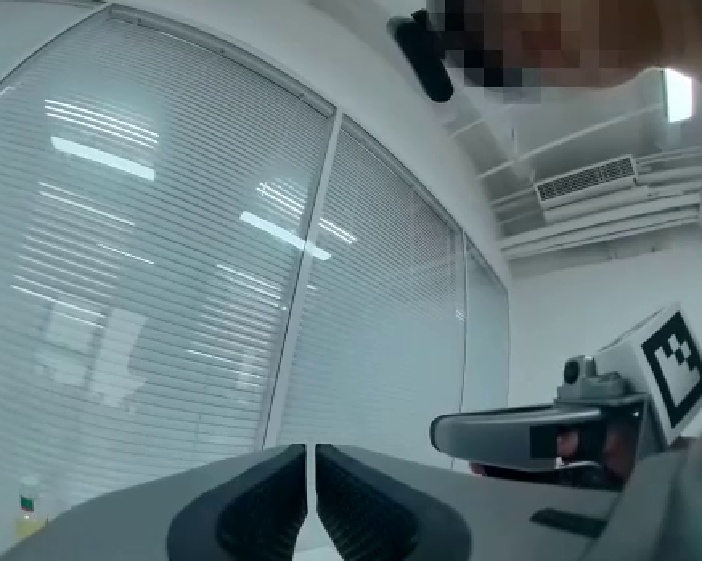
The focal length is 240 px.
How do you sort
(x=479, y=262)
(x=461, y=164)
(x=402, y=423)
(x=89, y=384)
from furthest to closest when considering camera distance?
(x=461, y=164) > (x=479, y=262) > (x=402, y=423) > (x=89, y=384)

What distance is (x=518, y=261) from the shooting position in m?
2.409

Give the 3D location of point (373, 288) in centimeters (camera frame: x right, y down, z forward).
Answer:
(8.1, 2.8, 87.7)

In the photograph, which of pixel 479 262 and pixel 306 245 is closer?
pixel 306 245

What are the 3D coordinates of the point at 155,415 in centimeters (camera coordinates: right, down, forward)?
(-39.2, 26.3, 33.8)

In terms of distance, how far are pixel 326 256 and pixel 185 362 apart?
50.4 cm

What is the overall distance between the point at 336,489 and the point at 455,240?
162.7 centimetres

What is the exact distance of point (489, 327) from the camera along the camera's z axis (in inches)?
65.18

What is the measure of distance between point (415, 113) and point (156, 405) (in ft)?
7.119

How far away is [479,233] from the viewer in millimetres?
1906

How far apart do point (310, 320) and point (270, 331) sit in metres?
0.127

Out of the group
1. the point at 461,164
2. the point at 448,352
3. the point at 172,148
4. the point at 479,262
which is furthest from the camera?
the point at 461,164

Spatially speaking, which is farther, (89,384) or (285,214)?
(285,214)

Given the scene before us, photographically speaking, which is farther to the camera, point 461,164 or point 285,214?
point 461,164

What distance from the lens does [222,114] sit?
0.625 meters

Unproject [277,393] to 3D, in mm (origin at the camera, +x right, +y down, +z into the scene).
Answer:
(-172, 266, 514)

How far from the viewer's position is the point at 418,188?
1.340 m

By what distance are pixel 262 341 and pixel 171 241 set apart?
0.322 metres

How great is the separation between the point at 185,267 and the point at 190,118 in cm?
45.5

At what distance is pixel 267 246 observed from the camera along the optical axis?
2.054 ft

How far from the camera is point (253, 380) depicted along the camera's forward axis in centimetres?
51.0

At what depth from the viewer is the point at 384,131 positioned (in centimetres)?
125.6

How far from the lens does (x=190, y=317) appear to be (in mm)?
448
